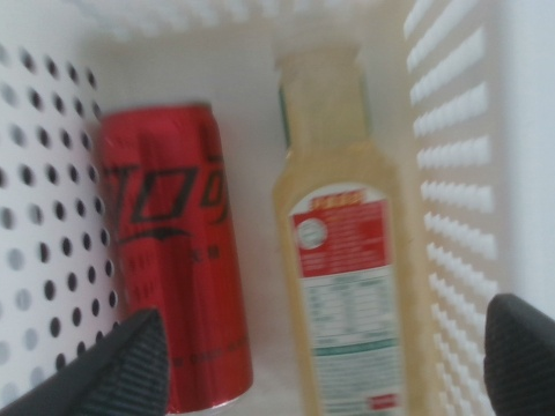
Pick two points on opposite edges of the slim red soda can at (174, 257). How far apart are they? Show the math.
Real span: about 5.1 cm
Edges: (119, 267), (234, 248)
Span in the image = sqrt((234 - 119)^2 + (267 - 248)^2) = 117 px
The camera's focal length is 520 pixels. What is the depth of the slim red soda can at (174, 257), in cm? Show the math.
Distance from the camera = focal length * real span / span in the image = 520 * 5.1 / 117 = 22.7 cm
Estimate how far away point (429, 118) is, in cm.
23.8
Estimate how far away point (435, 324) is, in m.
0.256
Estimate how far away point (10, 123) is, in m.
0.203
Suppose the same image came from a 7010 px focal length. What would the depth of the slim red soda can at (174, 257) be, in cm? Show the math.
Distance from the camera = focal length * real span / span in the image = 7010 * 5.1 / 117 = 305.6 cm
